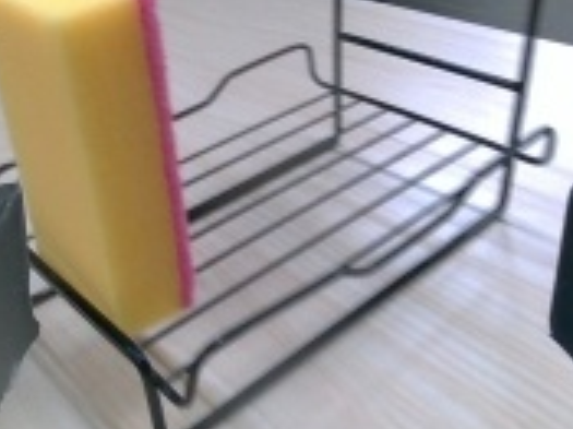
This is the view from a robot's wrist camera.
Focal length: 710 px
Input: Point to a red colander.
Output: There isn't a red colander in this view.
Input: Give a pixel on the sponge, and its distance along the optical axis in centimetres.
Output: x=83, y=139, 18.3 cm
